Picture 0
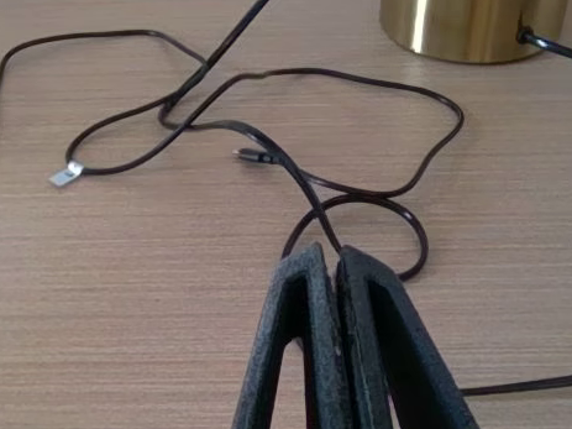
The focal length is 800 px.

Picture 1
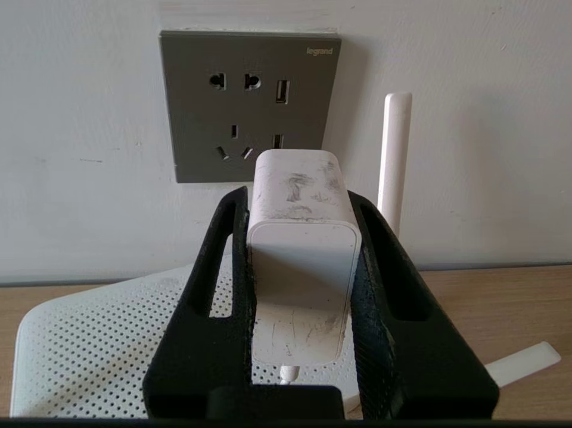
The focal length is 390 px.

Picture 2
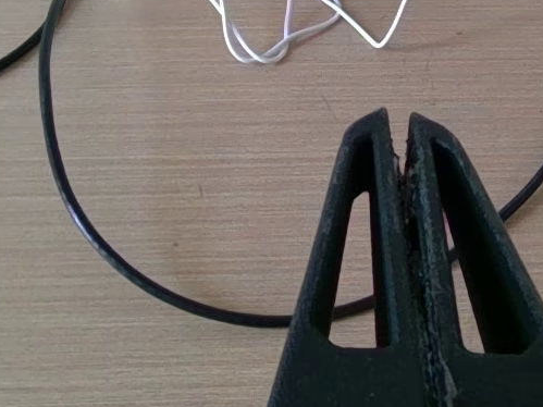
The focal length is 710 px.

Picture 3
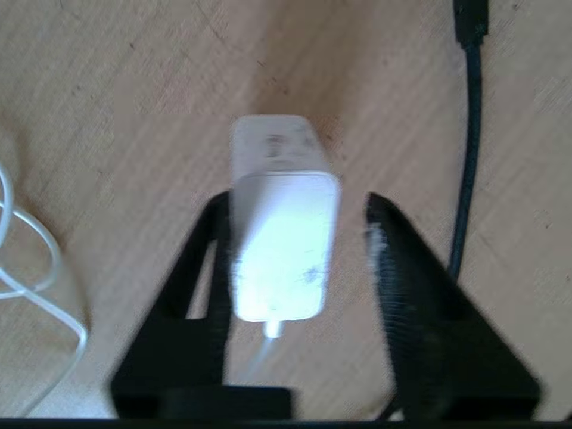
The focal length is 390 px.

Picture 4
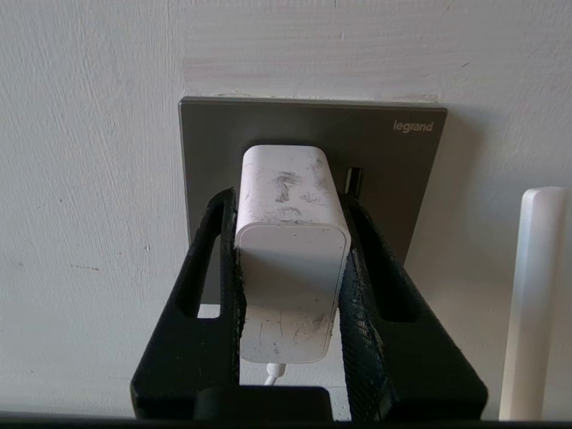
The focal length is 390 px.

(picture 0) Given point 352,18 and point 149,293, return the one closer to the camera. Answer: Point 149,293 is closer to the camera.
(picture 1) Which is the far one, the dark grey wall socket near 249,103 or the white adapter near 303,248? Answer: It would be the dark grey wall socket.
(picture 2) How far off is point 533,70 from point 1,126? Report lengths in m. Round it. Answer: Close to 0.31m.
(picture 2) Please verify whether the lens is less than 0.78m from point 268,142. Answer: yep
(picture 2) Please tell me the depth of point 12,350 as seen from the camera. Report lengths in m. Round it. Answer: That's 0.33m.
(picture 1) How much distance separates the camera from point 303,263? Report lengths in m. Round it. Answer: The camera is 0.10m from point 303,263.
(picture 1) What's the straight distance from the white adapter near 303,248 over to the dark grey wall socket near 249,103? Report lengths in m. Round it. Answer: Straight line: 0.13m.
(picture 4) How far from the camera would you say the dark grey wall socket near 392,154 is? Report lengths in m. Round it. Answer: Roughly 0.14m.
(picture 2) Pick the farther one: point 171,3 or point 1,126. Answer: Point 171,3, by depth.
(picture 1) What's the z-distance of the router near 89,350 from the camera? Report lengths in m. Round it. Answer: 0.24m from the camera.
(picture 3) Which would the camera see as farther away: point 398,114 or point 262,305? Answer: Point 398,114 sits farther back.
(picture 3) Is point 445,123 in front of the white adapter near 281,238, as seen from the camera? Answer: nope
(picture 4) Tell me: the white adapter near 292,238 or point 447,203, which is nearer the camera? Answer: It's the white adapter near 292,238.
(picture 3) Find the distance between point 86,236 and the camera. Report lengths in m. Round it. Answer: 0.16m from the camera.
